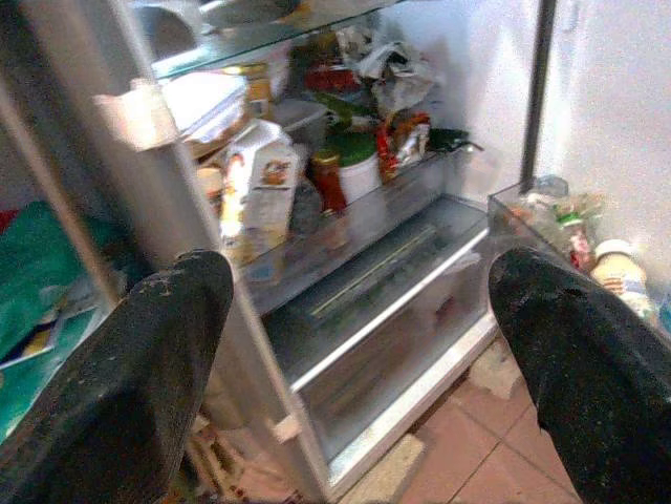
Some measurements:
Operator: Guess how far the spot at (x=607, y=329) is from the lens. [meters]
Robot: 0.066 metres, roughly.
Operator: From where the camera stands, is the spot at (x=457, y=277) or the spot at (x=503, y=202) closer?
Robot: The spot at (x=503, y=202), it seems.
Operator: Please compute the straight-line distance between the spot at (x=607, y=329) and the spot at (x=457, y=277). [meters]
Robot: approx 0.692 metres
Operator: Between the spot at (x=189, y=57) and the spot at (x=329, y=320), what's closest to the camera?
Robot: The closer one is the spot at (x=189, y=57).
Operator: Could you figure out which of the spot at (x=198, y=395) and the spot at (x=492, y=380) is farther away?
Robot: The spot at (x=492, y=380) sits farther back.
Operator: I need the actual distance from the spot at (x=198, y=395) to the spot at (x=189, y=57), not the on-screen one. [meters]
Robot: Around 0.485 metres.
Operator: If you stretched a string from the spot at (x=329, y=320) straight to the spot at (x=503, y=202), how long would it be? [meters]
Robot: Approximately 0.309 metres.
